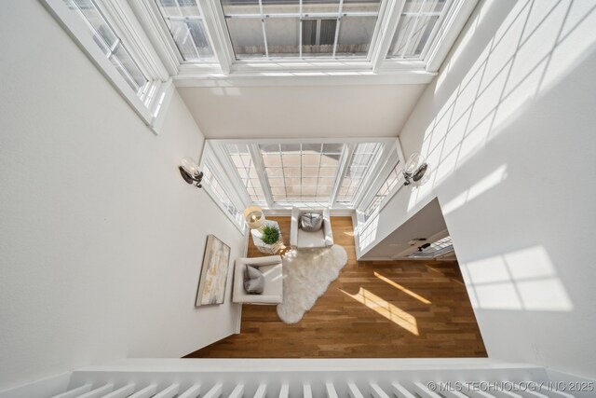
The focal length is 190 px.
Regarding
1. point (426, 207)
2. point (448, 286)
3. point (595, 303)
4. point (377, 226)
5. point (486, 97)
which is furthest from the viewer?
point (448, 286)

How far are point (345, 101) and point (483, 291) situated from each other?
2011 mm

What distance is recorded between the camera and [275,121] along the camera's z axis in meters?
2.36

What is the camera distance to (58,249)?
87cm

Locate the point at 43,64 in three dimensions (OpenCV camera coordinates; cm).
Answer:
(-113, -59, 83)

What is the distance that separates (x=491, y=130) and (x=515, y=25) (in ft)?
1.81

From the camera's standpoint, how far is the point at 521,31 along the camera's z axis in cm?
99

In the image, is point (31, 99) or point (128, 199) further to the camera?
point (128, 199)

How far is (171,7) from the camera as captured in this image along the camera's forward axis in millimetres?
1507

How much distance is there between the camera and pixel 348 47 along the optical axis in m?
1.86

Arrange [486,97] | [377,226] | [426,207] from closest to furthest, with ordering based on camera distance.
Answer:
[486,97]
[426,207]
[377,226]

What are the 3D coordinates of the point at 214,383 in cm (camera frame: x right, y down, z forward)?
(-39, 86, 88)

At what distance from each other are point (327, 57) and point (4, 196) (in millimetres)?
2349

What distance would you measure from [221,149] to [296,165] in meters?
1.27

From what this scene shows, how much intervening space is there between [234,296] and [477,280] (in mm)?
2945

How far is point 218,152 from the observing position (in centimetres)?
275

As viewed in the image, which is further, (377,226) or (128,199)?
(377,226)

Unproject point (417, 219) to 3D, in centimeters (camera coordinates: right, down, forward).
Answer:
(129, 22, 203)

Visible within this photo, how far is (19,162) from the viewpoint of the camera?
0.75 metres

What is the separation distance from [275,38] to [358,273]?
3.82 meters

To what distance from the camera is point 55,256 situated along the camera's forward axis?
34.0 inches

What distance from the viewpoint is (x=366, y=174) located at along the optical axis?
11.6ft

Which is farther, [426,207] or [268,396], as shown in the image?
[426,207]
